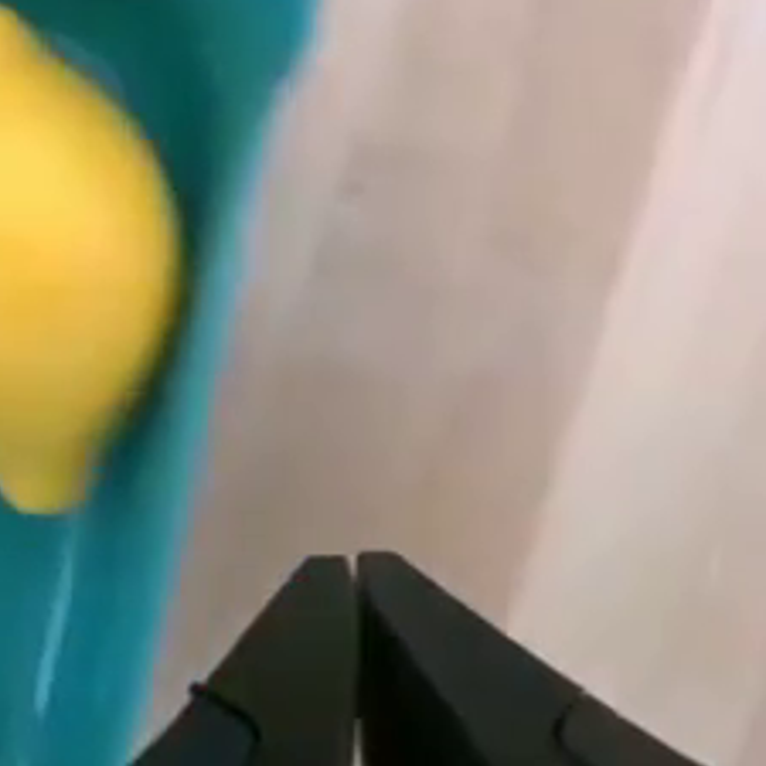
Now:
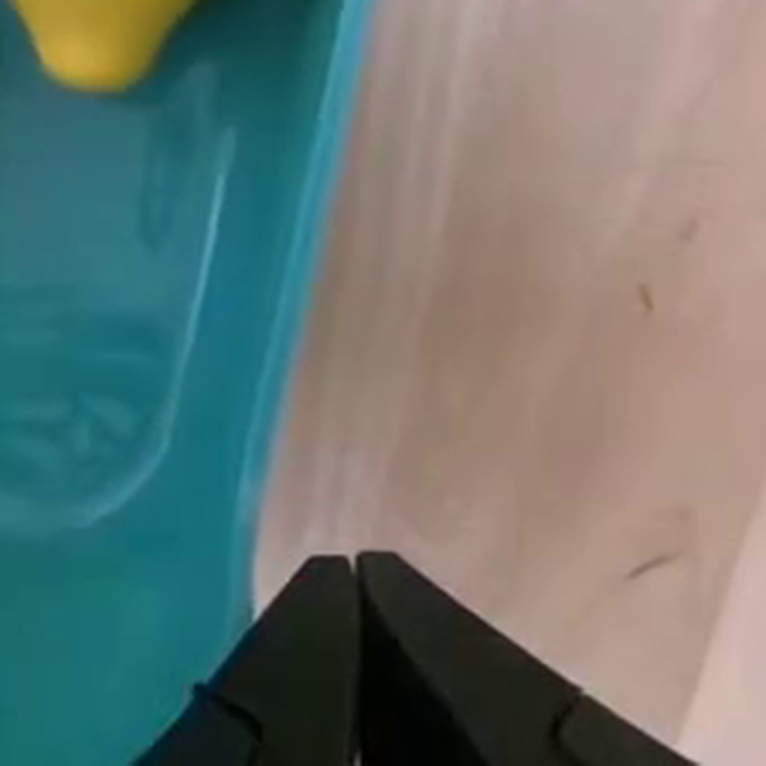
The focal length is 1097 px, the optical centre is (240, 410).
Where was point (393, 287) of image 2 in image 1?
[155, 656]
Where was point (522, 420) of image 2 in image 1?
hidden
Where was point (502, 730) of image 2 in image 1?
on the gripper
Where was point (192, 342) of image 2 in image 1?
out of view
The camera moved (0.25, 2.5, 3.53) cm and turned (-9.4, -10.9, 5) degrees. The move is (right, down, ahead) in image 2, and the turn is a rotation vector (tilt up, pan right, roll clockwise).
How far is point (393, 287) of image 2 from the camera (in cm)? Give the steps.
Same point in image 1: (155, 656)
Lens distortion: small
Without the rotation = (155, 656) rotated by (9.4, 10.9, -5) degrees = (378, 470)
Parallax in y = 470 − 287 = 183 px
Pixels from centre = 470 − 410 = 60 px
Depth = (focal length × move down − pixels from centre × move ahead) ÷ parallax = (1097 × 2.5 − 60 × 3.53) ÷ 183 = (2742.5 − 211.8) ÷ 183 = 2530.7 ÷ 183 = 13.8 cm
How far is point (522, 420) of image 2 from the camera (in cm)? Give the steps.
Same point in image 1: hidden, so can't triangulate
Depth ≈ 14.1 cm
